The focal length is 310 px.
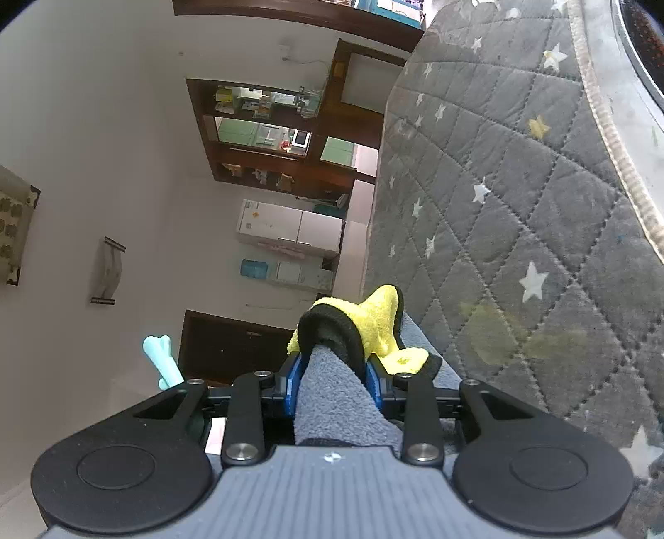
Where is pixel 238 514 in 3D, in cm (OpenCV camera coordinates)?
(-1.7, 4.1, 4.5)

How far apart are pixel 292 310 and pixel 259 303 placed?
514 millimetres

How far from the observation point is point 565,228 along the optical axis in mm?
145

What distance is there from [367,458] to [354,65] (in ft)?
9.220

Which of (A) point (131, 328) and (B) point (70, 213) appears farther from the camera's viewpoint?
(A) point (131, 328)

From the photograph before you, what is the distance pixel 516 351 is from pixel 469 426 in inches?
5.26

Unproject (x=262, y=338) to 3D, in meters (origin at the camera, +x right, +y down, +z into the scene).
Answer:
(-1.063, 0.715, 4.755)

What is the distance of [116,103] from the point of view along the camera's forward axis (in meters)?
1.978

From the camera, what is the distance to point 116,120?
6.926ft

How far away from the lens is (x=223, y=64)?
2152mm

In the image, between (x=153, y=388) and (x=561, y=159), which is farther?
(x=153, y=388)

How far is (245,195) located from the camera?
14.972ft

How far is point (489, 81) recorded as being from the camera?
0.224 metres

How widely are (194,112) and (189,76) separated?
0.600 m

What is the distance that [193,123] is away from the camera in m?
3.074

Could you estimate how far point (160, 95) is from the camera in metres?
2.523

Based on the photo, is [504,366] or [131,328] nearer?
[504,366]
